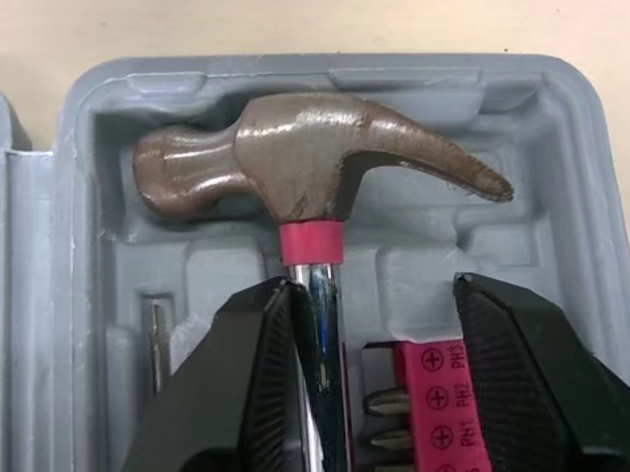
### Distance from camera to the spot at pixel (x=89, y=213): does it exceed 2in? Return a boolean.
true

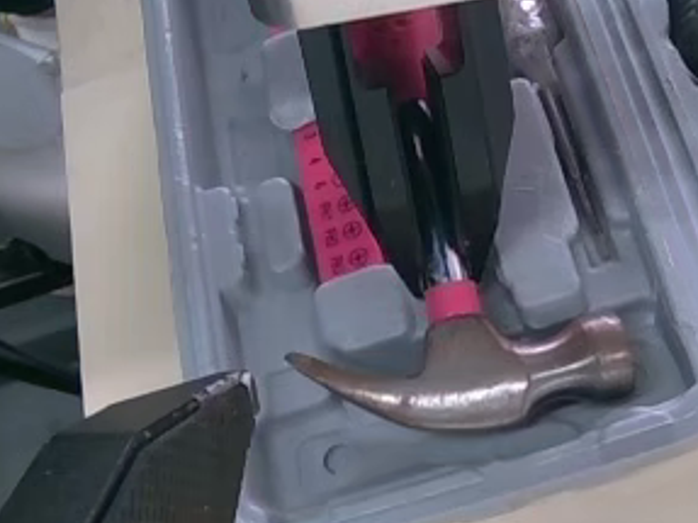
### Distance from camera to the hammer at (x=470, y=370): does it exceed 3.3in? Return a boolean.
true

